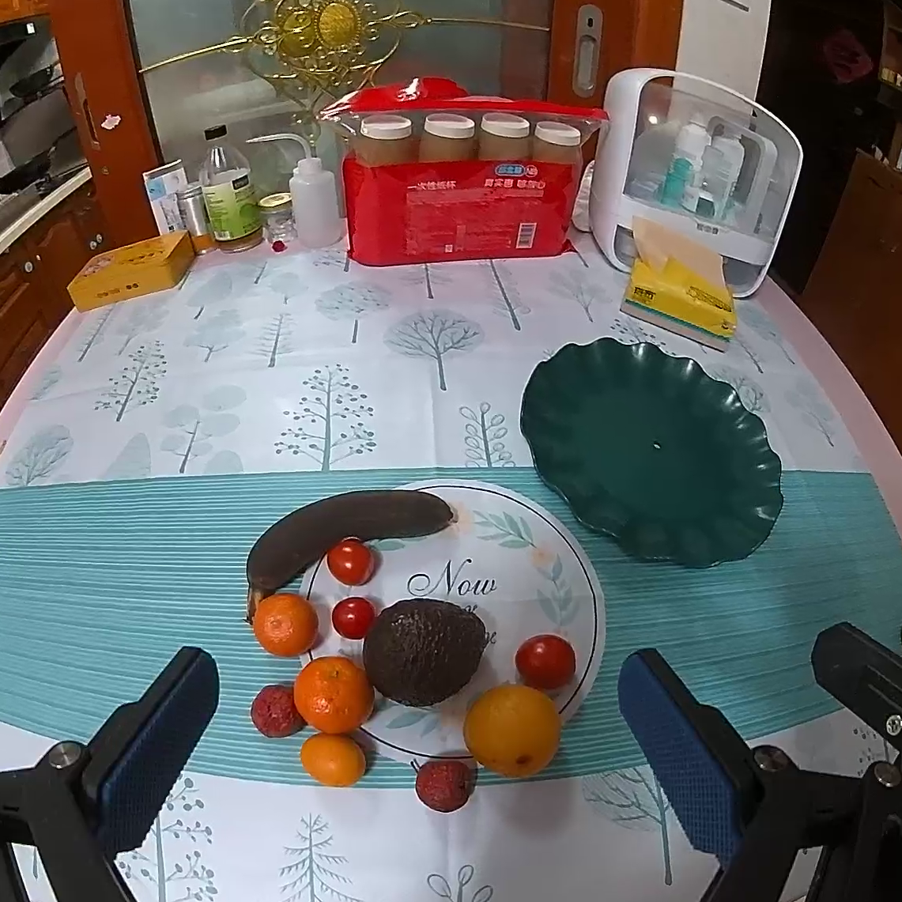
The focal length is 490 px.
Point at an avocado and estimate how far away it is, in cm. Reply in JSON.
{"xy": [424, 651], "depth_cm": 24.0}
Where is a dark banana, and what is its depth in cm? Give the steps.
Location: (337, 522)
Opposite edges: (247, 578), (428, 492)
Apparent size = sqrt((428 - 247)**2 + (578 - 492)**2) = 200 px
True size ~ 13.3 cm
Distance = focal length * true size / apparent size = 490 * 13.3 / 200 = 32.6 cm
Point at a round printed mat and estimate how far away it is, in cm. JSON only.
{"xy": [518, 549], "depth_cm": 33.1}
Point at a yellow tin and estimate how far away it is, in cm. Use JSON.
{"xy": [131, 269], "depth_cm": 52.0}
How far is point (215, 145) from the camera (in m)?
0.47
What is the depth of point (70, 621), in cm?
30.1
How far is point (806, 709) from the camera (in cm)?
24.9
